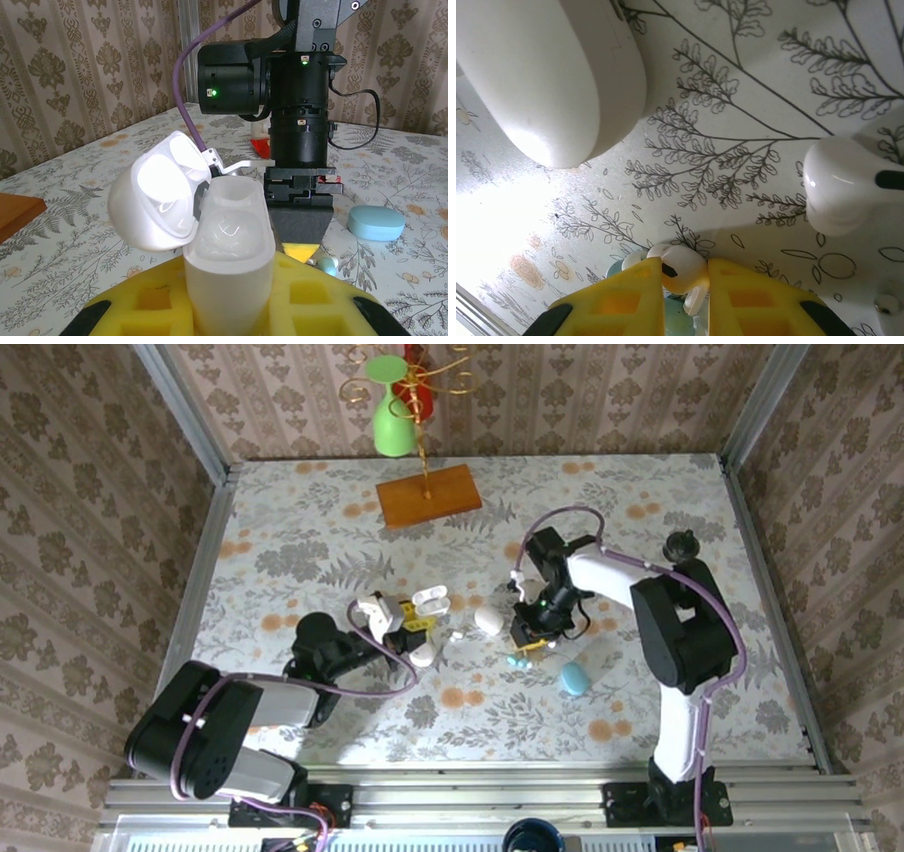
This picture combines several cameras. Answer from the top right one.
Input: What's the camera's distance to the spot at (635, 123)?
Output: ~7 centimetres
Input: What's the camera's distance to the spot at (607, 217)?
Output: ~11 centimetres
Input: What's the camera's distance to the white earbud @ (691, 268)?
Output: ~9 centimetres
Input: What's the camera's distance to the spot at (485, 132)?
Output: ~12 centimetres
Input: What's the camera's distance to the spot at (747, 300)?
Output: ~7 centimetres
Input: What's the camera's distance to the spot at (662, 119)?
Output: ~8 centimetres
